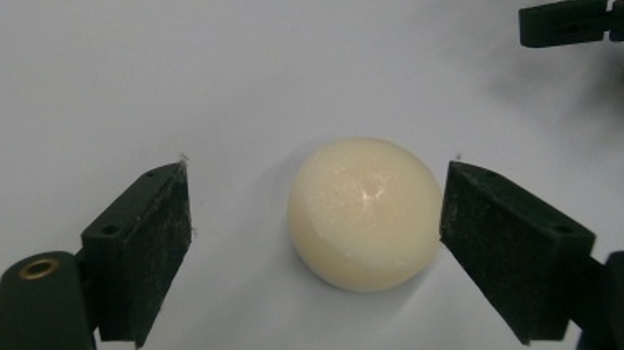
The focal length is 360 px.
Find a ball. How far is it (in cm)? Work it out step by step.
Location: (364, 212)
Edges: (364, 137), (364, 291)
Size in pixels = 291 - 137 = 154 px
True size: about 6.6 cm
Depth = focal length * true size / size in pixels = 360 * 6.6 / 154 = 15.4 cm
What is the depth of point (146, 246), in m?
0.073
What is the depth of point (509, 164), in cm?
20.1
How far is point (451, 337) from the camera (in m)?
0.149
